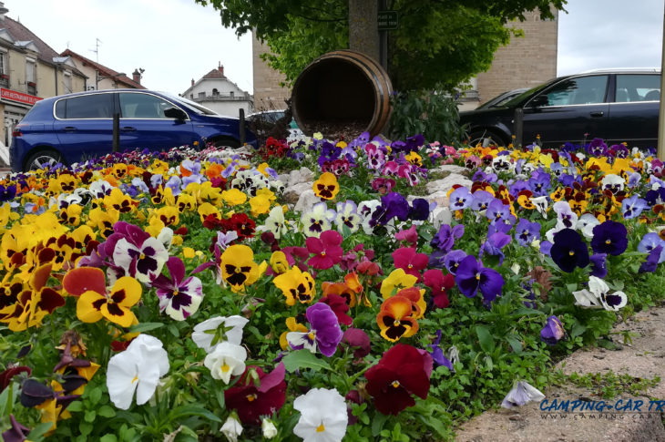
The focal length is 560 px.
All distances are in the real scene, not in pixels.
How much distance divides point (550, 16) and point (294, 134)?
5.04 meters

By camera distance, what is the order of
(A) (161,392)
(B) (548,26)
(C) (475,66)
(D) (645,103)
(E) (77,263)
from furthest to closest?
(B) (548,26) > (C) (475,66) > (D) (645,103) > (E) (77,263) > (A) (161,392)

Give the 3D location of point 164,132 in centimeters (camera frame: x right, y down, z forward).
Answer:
(-289, -152, 956)

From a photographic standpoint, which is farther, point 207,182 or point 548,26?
point 548,26

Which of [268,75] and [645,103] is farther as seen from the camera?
[268,75]

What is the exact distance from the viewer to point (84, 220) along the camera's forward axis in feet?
11.2

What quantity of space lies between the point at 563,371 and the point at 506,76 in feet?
96.5

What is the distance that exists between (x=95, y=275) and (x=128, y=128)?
896cm

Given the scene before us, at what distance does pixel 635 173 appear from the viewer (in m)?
4.23

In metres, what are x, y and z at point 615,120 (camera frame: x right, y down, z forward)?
(4.55, -1.61, 8.96)

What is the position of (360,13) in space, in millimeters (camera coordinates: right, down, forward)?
(401, -2995, 8031)

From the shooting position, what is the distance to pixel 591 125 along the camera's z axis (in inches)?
354

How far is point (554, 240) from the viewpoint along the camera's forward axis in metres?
2.20

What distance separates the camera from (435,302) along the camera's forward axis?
2.12m

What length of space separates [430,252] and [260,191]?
3.70 ft

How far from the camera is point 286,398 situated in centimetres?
167

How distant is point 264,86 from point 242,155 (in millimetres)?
26032

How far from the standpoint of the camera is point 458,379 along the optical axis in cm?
194

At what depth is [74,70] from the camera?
44.2 metres

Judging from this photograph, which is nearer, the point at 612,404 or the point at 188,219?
the point at 612,404

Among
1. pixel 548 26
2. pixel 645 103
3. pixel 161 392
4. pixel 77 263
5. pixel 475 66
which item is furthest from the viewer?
pixel 548 26

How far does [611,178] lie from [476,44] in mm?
11539

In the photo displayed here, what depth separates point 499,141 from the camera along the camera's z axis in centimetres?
938
